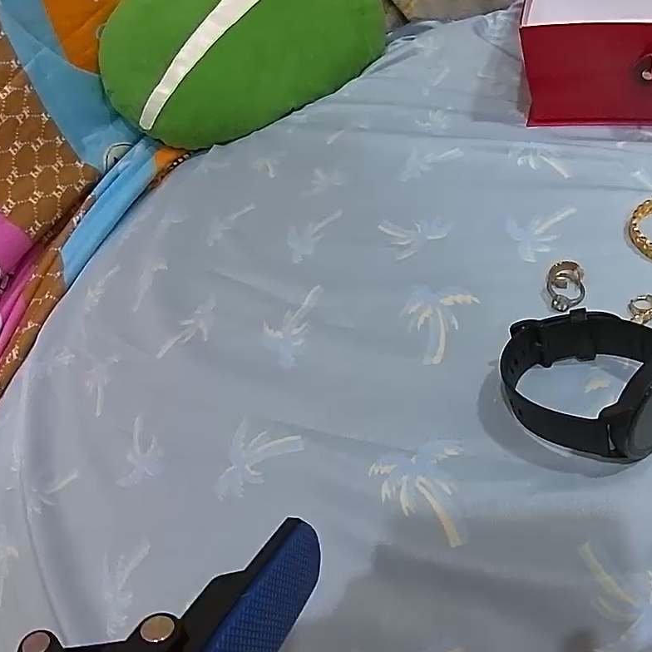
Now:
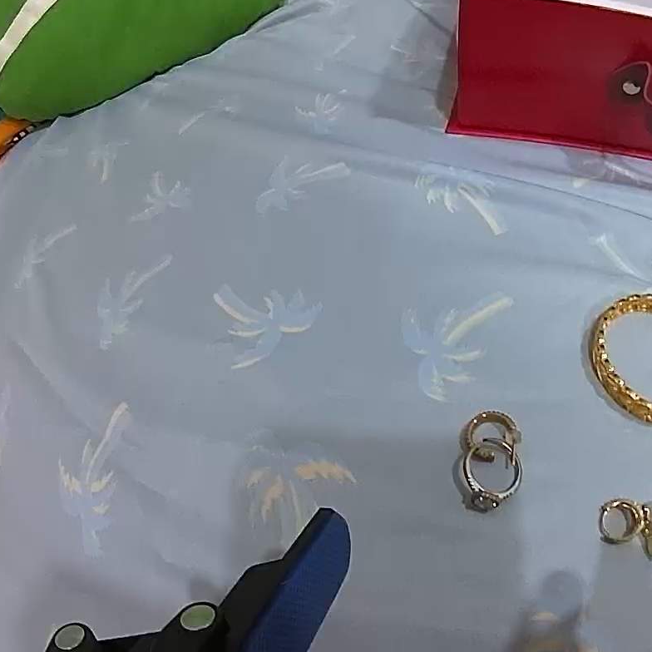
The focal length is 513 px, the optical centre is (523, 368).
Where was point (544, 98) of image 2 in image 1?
[590, 91]
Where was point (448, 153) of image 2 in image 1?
[529, 135]
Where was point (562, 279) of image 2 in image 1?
[610, 196]
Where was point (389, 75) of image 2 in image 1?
[480, 93]
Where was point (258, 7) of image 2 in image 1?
[366, 55]
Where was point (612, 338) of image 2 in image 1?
[644, 223]
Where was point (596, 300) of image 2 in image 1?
[633, 204]
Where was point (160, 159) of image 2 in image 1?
[316, 160]
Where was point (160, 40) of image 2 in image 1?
[292, 83]
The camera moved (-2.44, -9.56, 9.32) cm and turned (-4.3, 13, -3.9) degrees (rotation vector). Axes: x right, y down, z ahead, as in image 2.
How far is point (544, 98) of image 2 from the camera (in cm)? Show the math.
Same point in image 1: (590, 91)
Lens distortion: too large to triangulate
Depth ≈ 25.9 cm
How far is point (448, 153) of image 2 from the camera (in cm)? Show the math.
Same point in image 1: (529, 135)
Lens distortion: too large to triangulate
Depth ≈ 26.4 cm
